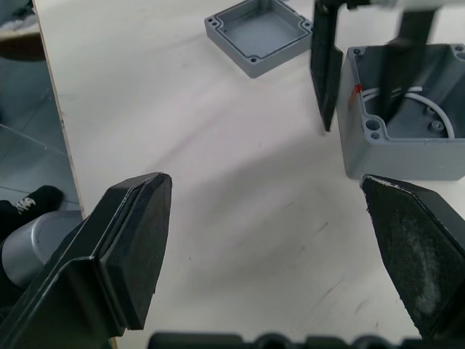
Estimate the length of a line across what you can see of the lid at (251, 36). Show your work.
Physical size ≈ 7.2 cm
Edge pixels: (224, 51), (296, 13)
Size in pixels = sqrt((296 - 224)^2 + (51 - 13)^2) = 81 px
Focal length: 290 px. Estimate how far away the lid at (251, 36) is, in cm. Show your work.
Distance = focal length * physical size / size in pixels = 290 * 7.2 / 81 = 25.8 cm
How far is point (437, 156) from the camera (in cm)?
15.6
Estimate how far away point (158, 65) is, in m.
0.240
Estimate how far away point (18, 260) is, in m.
0.306
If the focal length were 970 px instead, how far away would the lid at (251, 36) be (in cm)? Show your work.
Distance = focal length * physical size / size in pixels = 970 * 7.2 / 81 = 86.2 cm
